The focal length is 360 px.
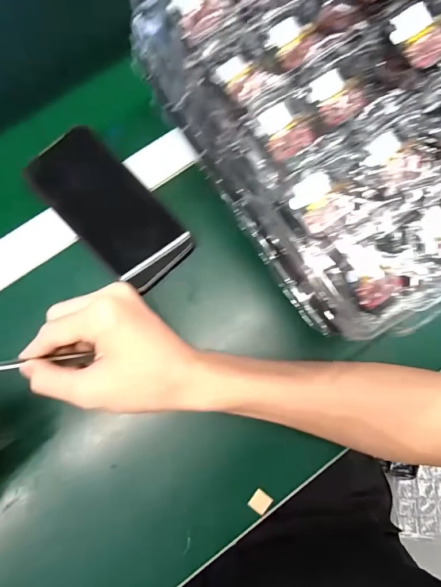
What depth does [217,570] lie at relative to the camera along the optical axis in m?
0.429

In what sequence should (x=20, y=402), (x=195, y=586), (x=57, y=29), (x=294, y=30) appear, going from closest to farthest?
1. (x=294, y=30)
2. (x=20, y=402)
3. (x=195, y=586)
4. (x=57, y=29)

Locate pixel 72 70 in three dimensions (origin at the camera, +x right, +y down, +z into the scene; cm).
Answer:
(-30.3, -45.7, 76.3)

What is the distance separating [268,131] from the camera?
24.1cm

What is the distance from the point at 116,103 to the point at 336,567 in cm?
60.7

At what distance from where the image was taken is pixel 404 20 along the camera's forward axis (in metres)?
0.231

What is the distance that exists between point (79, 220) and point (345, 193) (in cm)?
23.2

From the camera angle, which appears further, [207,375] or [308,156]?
[207,375]

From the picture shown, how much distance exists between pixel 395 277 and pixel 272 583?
0.430 meters

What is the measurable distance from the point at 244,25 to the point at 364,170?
0.126m

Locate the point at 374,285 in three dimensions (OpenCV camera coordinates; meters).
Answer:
(0.095, -0.005, 0.218)

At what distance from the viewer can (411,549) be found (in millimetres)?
865

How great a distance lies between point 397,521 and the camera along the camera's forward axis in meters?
0.911

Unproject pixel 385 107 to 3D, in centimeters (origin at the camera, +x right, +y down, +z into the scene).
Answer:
(10.6, -11.9, 23.4)

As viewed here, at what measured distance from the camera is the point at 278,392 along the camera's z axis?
0.262 meters

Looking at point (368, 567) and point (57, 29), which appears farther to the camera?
point (57, 29)

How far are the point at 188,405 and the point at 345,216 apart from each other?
16.6cm

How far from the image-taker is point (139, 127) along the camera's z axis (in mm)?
420

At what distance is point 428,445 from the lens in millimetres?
257

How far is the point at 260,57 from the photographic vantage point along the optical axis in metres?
0.250

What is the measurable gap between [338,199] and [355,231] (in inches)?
0.92

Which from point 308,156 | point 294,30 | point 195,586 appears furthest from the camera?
point 195,586

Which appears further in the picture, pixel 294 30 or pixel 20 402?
pixel 20 402
